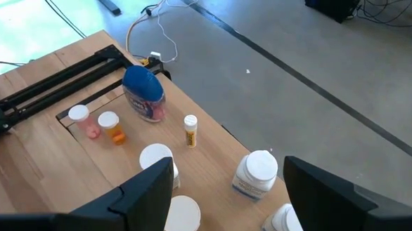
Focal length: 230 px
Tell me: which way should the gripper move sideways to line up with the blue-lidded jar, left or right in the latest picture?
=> left
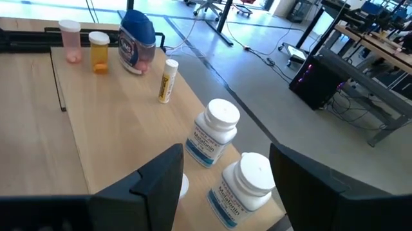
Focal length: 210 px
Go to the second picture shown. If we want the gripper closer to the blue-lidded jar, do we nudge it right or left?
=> left
